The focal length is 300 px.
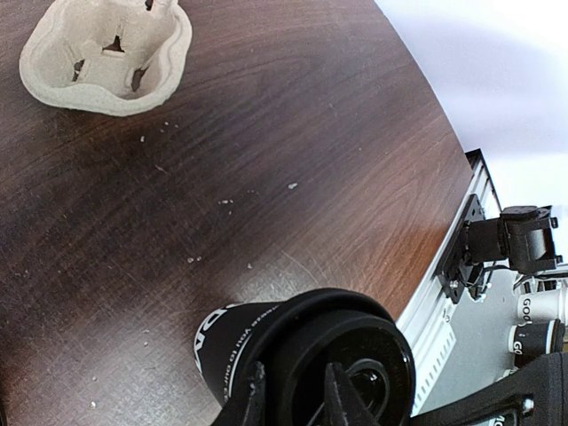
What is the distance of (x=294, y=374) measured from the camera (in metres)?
0.085

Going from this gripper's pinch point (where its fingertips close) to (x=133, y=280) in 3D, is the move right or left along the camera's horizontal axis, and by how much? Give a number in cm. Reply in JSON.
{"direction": "left", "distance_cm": 9.9}

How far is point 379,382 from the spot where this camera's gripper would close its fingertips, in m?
0.037

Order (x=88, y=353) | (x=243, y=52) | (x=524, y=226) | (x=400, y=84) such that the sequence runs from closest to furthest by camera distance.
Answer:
(x=88, y=353), (x=243, y=52), (x=524, y=226), (x=400, y=84)

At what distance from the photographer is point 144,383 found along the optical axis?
15.7 cm

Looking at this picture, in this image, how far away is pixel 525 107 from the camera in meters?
0.382

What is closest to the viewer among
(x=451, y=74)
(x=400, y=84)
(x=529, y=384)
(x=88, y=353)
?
(x=529, y=384)

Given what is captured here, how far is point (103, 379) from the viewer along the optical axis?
14.3cm

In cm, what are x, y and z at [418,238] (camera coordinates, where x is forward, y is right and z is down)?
(32.8, 14.7, 1.9)

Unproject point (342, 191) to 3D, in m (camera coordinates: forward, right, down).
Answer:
(0.268, 0.045, -0.028)

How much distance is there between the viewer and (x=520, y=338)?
18.74 inches

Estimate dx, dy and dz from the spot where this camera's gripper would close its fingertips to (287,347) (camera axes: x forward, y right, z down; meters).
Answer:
(0.002, -0.003, -0.011)

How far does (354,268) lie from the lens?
0.871 feet

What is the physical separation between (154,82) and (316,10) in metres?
0.240

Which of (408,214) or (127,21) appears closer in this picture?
(127,21)

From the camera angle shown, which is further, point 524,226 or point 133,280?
point 524,226

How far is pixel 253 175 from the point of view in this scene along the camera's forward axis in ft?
0.724

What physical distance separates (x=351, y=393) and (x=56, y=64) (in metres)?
0.222

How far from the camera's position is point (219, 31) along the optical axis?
0.713 feet

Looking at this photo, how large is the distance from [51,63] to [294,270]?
0.736 ft

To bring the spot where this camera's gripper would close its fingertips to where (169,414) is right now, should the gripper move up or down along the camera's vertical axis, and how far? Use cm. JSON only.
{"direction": "down", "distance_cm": 7.7}

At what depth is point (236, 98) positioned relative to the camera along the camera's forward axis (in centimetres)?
22.0

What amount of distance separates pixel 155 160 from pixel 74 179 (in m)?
0.056

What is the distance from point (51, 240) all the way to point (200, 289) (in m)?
0.102

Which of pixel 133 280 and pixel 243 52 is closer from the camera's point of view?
pixel 133 280

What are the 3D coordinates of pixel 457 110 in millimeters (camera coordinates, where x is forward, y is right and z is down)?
(470, 306, -206)

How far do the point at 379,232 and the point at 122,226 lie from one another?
22.9cm
